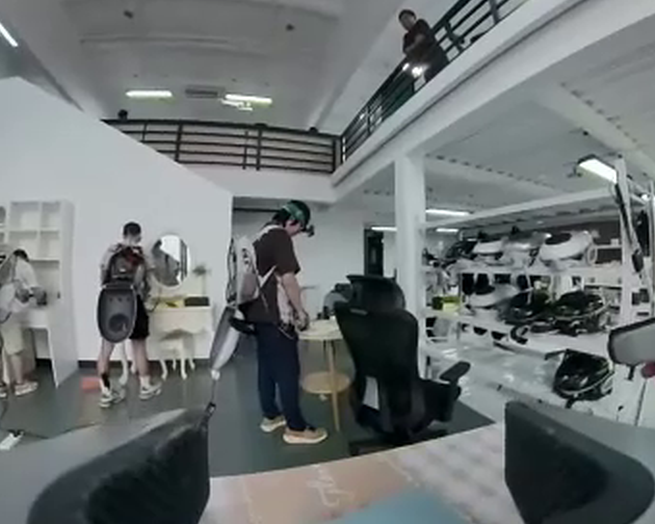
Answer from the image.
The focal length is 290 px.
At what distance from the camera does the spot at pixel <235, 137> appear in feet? The distance from the camera to the spot at pixel <235, 137> is 16.1 feet.
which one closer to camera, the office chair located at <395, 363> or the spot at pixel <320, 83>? Between the office chair located at <395, 363> and the spot at pixel <320, 83>, the one more in the foreground is the office chair located at <395, 363>.
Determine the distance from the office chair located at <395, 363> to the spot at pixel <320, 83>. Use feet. The 3D distance between the office chair located at <395, 363> and the spot at pixel <320, 83> comes to 23.8 feet.
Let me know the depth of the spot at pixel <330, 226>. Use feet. The picture puts the spot at pixel <330, 226> at a depth of 20.5 feet.
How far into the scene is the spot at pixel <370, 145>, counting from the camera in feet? The spot at pixel <370, 145> has a depth from the camera of 11.5 feet.
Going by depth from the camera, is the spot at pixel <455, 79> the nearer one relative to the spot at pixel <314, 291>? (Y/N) Y
